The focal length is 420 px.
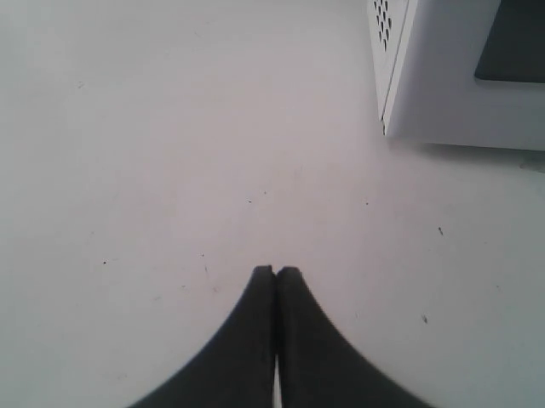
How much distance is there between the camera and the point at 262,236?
296 millimetres

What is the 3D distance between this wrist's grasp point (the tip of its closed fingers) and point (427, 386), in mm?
148

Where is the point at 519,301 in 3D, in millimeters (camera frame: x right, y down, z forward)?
(153, 72, 261)

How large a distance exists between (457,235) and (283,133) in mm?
173

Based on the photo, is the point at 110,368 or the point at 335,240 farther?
the point at 335,240

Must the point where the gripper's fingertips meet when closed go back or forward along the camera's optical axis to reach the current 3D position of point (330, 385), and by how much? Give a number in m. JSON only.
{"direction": "back", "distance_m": 0.055}

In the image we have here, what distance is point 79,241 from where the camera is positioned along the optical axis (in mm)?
291

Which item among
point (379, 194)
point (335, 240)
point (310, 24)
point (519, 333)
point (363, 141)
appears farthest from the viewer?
point (310, 24)

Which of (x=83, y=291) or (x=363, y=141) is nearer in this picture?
(x=83, y=291)

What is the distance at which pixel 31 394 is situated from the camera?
0.216 m

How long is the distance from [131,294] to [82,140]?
180mm

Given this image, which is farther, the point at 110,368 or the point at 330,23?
the point at 330,23

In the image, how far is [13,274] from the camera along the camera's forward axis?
270mm

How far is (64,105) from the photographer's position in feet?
1.380

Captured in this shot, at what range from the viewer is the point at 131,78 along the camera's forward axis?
1.517 ft

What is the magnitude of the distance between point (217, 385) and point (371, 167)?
1.014 feet

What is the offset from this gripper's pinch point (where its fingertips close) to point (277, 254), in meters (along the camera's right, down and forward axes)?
(0.003, 0.015, 0.165)

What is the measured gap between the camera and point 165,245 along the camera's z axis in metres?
0.289

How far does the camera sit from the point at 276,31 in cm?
56.4

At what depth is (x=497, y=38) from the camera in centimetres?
28.7

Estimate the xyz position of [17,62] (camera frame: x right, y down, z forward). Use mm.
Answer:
(-291, -141, 486)

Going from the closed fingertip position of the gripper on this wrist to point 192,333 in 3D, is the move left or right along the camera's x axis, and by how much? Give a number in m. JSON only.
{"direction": "left", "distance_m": 0.047}

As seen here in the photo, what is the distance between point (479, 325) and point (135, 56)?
448 mm

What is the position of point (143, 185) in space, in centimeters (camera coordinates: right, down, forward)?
(-10.2, 0.0, 33.5)

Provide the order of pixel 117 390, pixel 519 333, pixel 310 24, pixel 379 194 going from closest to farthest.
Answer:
1. pixel 117 390
2. pixel 519 333
3. pixel 379 194
4. pixel 310 24

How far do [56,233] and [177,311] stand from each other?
11.3 cm

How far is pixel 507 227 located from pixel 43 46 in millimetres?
536
